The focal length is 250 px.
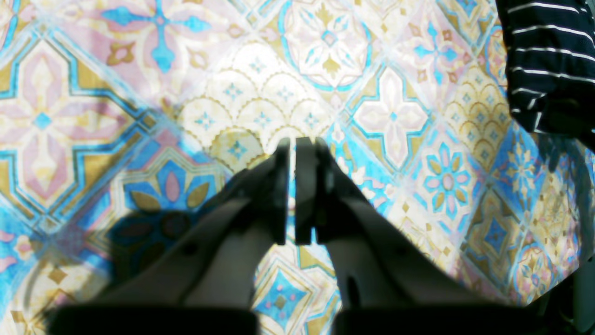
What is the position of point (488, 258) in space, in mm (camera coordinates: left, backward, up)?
(-202, -271, -96)

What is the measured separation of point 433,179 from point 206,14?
0.781 feet

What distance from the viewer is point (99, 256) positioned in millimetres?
139

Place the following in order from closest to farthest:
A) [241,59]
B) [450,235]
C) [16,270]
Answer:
1. [16,270]
2. [241,59]
3. [450,235]

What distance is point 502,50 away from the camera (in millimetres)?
322

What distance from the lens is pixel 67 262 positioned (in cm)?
13.4

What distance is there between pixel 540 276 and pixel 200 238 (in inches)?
16.59

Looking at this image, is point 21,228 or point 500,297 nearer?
point 21,228

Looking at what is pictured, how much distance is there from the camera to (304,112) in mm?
197

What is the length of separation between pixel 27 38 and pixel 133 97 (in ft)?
0.194

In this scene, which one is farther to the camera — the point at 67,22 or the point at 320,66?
the point at 320,66

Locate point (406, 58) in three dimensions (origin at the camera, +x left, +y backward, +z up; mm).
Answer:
(-101, -245, 108)

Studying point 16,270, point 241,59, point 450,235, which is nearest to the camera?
point 16,270

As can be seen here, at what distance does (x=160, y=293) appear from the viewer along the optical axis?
53 millimetres

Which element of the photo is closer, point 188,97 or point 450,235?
point 188,97

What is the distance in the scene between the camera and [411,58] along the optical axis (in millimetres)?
248

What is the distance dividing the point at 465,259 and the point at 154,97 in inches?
12.19

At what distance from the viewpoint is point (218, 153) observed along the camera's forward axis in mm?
169

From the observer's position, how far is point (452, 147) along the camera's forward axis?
262 millimetres

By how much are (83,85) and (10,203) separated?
0.072 metres

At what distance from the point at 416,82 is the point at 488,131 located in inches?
4.71

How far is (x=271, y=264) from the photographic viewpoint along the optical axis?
7.01 inches

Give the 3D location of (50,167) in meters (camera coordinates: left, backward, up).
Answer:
(0.136, -0.134, 0.002)
